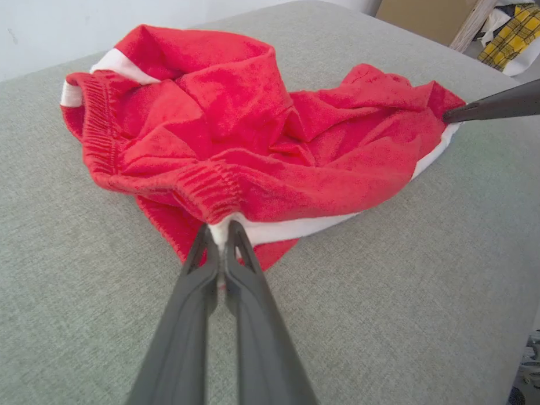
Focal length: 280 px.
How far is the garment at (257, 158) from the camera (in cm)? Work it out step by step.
Real size: about 24.2 cm
Edge pixels: (63, 113), (398, 191)
Size in pixels = sqrt((398 - 63)^2 + (191 - 113)^2) = 344 px
Depth = focal length * real size / size in pixels = 280 * 24.2 / 344 = 19.7 cm
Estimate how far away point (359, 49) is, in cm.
37.9
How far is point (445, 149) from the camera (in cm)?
25.6
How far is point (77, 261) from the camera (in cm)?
15.7
